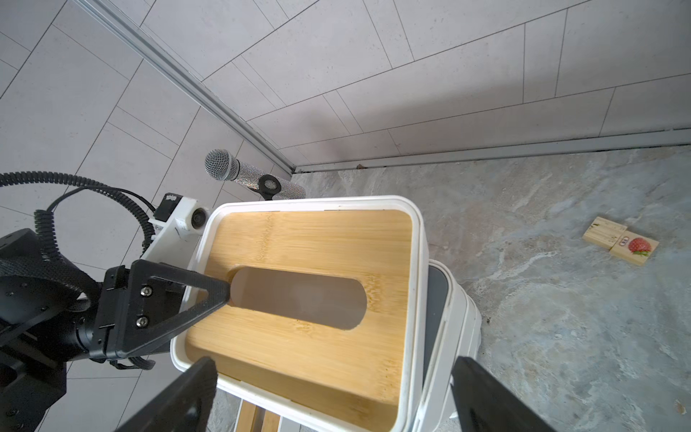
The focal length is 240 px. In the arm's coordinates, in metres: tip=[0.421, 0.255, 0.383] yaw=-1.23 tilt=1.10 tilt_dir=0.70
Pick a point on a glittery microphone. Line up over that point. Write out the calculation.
Glittery microphone: pixel (254, 179)
Going straight down, the gripper lands at: (401, 371)
Offset right in the image: about -0.272 m
Offset up in the image: about 0.303 m
Image right, in the arm's axes = (cos(yaw), sin(yaw)) = (cos(-1.23), sin(-1.23)) = (0.334, -0.942)
Image up, in the arm's axes = (-sin(yaw), cos(yaw)) = (0.942, 0.334)
Move = offset right * image right + offset up * image up = -0.272 * (0.334, -0.942) + 0.303 * (0.942, 0.334) = (0.195, 0.357) m
New position = tip + move = (0.421, 0.255) + (0.195, 0.357) = (0.616, 0.612) m
Length of the move = sqrt(0.195^2 + 0.357^2) = 0.407 m
Lined up to begin with (within 0.02 m)? 0.407 >= 0.02, so no
